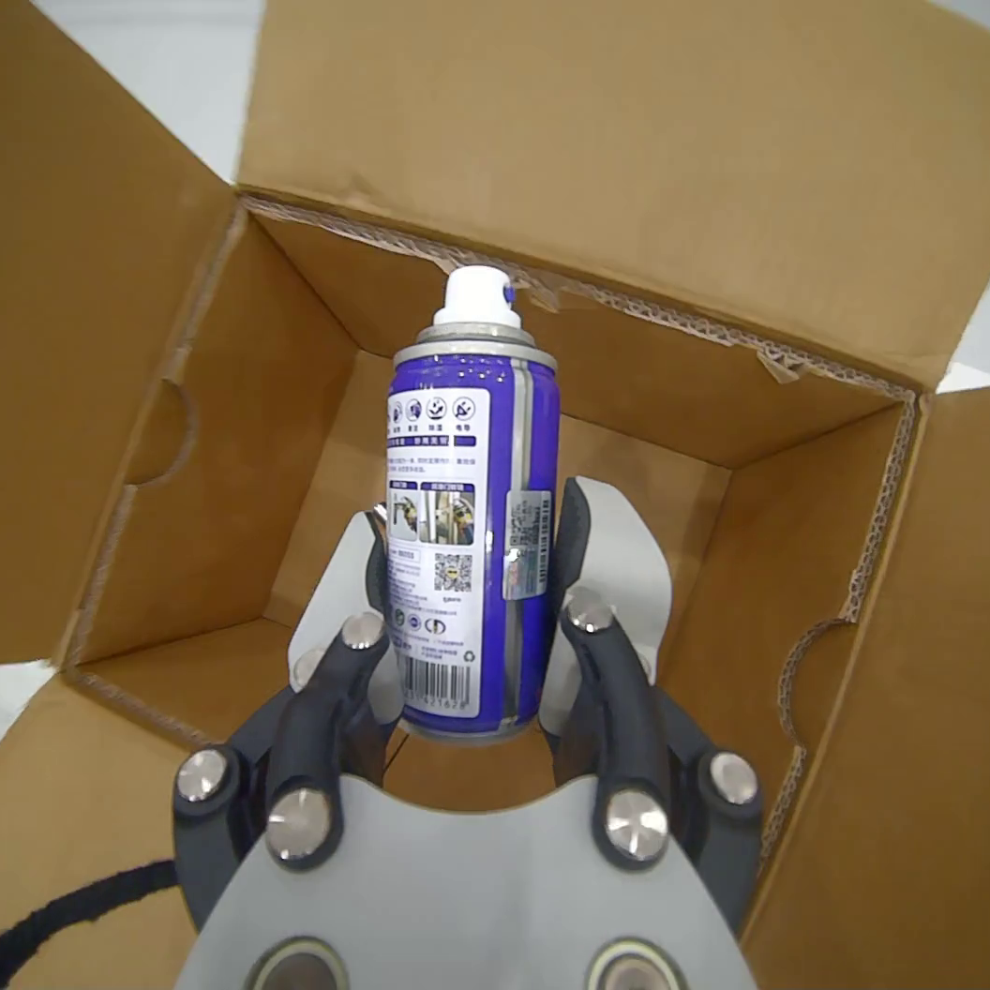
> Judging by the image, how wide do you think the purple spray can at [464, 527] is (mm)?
Around 39 millimetres
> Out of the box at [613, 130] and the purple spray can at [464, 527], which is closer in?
The purple spray can
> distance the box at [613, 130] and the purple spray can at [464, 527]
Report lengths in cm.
Around 16.2 centimetres
